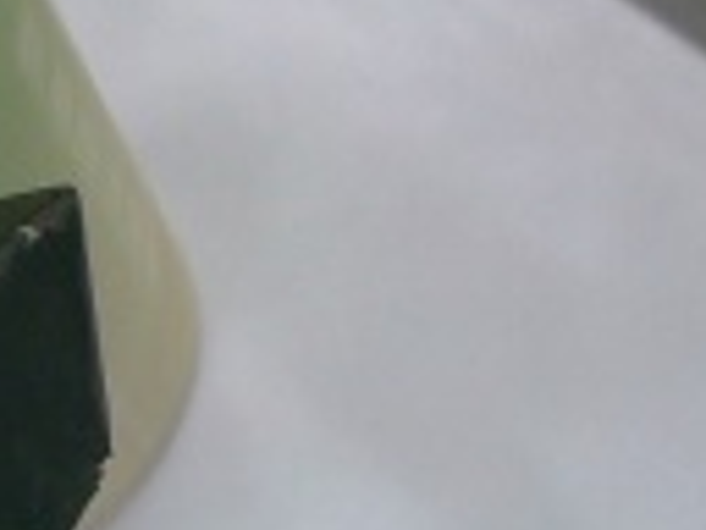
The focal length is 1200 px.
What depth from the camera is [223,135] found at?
0.227m

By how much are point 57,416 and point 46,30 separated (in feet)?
0.230

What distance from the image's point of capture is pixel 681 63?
220mm

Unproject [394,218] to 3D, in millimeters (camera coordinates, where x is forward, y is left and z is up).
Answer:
(213, -8, 8)

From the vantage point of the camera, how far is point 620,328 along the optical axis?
0.645 ft

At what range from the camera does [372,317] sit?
205mm

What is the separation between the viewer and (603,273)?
20.2 cm

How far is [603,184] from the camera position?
21.0 centimetres

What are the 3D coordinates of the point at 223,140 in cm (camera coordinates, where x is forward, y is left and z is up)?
(22.6, 2.3, 2.3)

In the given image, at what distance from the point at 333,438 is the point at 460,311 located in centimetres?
2.9

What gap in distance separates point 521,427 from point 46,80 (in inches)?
3.57

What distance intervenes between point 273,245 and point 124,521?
2.00 inches

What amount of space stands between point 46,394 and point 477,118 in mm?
145

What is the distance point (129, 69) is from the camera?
0.237 metres

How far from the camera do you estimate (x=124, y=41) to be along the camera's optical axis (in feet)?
0.792

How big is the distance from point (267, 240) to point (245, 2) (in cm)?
5.5

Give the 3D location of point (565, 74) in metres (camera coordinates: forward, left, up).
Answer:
(0.222, -0.040, 0.036)

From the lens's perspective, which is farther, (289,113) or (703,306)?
(289,113)

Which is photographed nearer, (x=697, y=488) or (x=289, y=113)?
(x=697, y=488)

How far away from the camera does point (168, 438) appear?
0.655 feet
